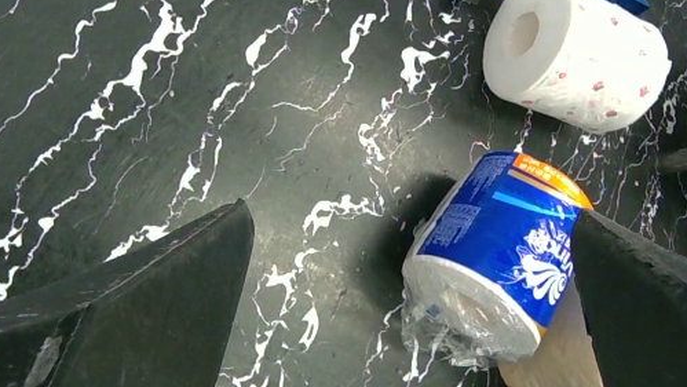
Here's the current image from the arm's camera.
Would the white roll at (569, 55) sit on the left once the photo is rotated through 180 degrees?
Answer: Yes
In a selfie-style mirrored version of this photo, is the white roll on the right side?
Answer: No
